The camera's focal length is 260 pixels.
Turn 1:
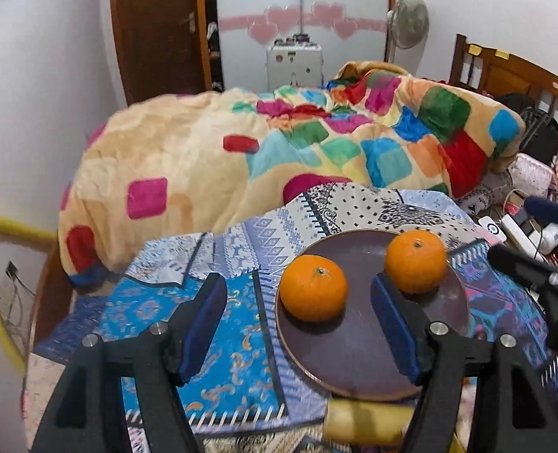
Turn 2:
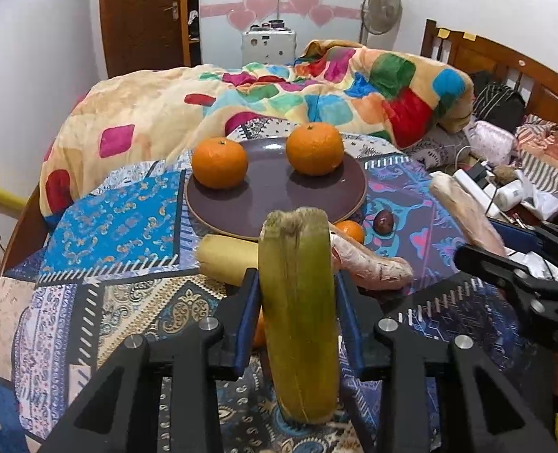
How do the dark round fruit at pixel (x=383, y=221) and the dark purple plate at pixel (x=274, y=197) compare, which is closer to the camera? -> Looks like the dark round fruit.
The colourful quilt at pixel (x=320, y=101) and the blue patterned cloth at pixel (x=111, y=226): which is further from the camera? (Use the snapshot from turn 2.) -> I think the colourful quilt.
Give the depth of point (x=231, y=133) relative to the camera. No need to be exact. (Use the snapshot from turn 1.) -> Its depth is about 582 mm.
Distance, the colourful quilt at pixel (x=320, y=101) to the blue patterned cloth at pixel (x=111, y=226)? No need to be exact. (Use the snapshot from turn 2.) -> I'd say 551 mm.
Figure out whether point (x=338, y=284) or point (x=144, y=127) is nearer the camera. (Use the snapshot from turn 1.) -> Point (x=338, y=284) sits closer.
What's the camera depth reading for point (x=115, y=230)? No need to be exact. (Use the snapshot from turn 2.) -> Estimated at 247 mm.
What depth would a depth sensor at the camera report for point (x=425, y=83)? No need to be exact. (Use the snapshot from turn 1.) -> I'd estimate 584 mm.
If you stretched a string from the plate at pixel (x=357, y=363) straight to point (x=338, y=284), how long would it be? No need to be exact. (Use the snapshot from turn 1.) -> Estimated: 76 mm.
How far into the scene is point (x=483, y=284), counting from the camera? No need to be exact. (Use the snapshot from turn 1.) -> Approximately 232 mm.
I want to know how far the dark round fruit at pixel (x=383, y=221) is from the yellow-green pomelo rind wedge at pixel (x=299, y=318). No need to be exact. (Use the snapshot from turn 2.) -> I get 166 mm.
